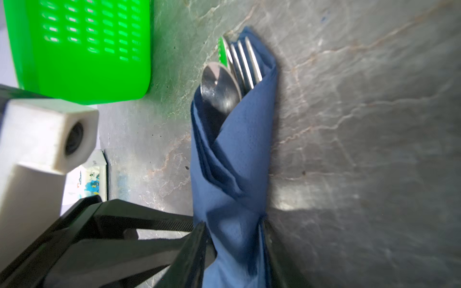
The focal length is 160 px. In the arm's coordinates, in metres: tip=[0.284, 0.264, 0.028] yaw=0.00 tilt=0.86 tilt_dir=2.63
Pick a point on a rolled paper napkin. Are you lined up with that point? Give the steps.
Rolled paper napkin: at (237, 154)
Going straight down, the gripper lands at: (231, 230)
Error right in the picture ≈ 0.005 m
Error up in the picture ≈ 0.043 m
Picture right, in the arm's axes = (cos(yaw), sin(yaw)) = (cos(0.00), sin(0.00)) = (1.000, 0.000)
Picture up, in the arm's axes = (-sin(yaw), cos(yaw)) = (0.000, 1.000)
Move = error right * picture right + error up * picture up = 0.005 * (1.000, 0.000) + 0.043 * (0.000, 1.000) = (0.005, 0.043) m
Goal = tip + move = (0.284, 0.264) + (0.005, 0.043) = (0.289, 0.307) m
Length of the move = sqrt(0.005^2 + 0.043^2) = 0.043 m
Lined up (within 0.02 m)? 0.043 >= 0.02, so no
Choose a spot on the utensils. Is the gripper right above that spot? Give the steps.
Utensils: at (224, 84)
Going straight down, the gripper lands at: (231, 230)
Error right in the picture ≈ -0.008 m
Error up in the picture ≈ 0.080 m
Picture right, in the arm's axes = (cos(yaw), sin(yaw)) = (cos(0.00), sin(0.00)) = (1.000, 0.000)
Picture up, in the arm's axes = (-sin(yaw), cos(yaw)) = (0.000, 1.000)
Move = error right * picture right + error up * picture up = -0.008 * (1.000, 0.000) + 0.080 * (0.000, 1.000) = (-0.008, 0.080) m
Goal = tip + move = (0.284, 0.264) + (-0.008, 0.080) = (0.276, 0.344) m
Length of the move = sqrt((-0.008)^2 + 0.080^2) = 0.080 m
Lined up (within 0.02 m)? 0.080 >= 0.02, so no
